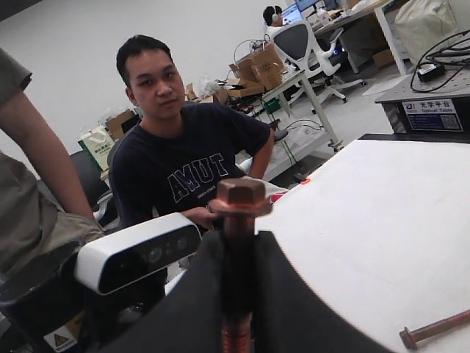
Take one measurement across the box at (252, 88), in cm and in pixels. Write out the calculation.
Real span ~ 20.3 cm
Edges: (232, 88), (264, 88)
Apparent span = 264 - 232 = 32 px
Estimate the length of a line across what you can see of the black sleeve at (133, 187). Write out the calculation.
Real span ~ 10.4 cm
Edges: (113, 192), (147, 184)
Apparent span = sqrt((147 - 113)**2 + (192 - 184)**2) = 35 px
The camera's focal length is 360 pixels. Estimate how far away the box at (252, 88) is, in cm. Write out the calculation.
Depth = focal length * real span / apparent span = 360 * 20.3 / 32 = 228.4 cm
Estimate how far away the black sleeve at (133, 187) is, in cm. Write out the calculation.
Depth = focal length * real span / apparent span = 360 * 10.4 / 35 = 107.0 cm
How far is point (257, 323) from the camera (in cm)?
9.3
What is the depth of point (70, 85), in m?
3.442
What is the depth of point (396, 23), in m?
2.754
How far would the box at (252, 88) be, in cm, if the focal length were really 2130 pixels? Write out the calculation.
Depth = focal length * real span / apparent span = 2130 * 20.3 / 32 = 1351.2 cm
